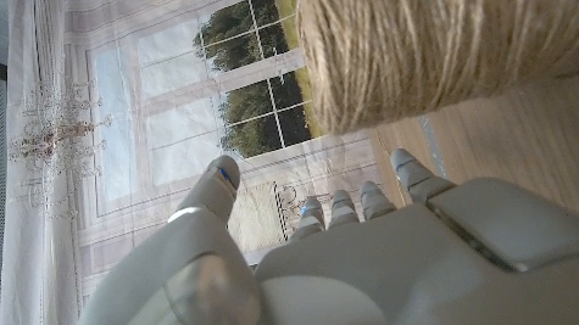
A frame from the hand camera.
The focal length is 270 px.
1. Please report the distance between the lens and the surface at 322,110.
4.2 in.
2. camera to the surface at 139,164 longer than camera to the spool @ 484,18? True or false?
True.
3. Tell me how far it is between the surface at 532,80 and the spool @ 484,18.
1.6 in.
